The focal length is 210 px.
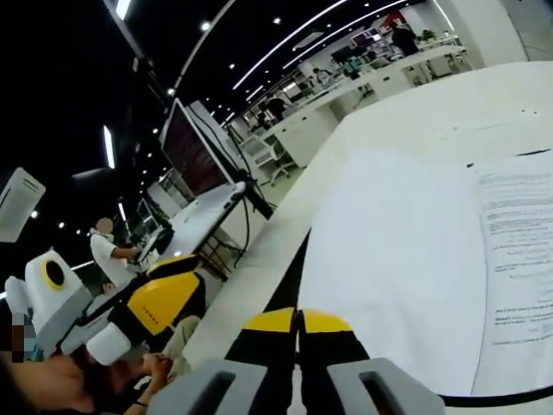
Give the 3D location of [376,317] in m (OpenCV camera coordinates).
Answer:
(0.099, 0.110, 0.173)

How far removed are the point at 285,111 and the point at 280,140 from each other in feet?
5.601

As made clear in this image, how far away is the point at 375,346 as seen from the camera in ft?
0.485

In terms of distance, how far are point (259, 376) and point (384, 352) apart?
15.5 cm

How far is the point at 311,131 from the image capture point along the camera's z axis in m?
2.473

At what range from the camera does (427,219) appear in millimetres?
215

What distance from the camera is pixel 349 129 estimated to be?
2.450ft

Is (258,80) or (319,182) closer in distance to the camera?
(319,182)

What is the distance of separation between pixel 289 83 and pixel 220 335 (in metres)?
6.299

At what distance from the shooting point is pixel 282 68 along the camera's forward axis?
5.132m

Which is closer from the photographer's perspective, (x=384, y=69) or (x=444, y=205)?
(x=444, y=205)

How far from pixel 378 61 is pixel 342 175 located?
3.782 m

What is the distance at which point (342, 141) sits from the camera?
0.683m

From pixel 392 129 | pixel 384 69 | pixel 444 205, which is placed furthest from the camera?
pixel 384 69

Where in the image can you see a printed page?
[540, 264]

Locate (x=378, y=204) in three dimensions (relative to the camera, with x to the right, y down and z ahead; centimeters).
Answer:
(16.4, -0.7, 31.2)

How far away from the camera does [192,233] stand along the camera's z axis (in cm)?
45.8

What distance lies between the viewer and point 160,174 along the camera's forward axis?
499.1 centimetres
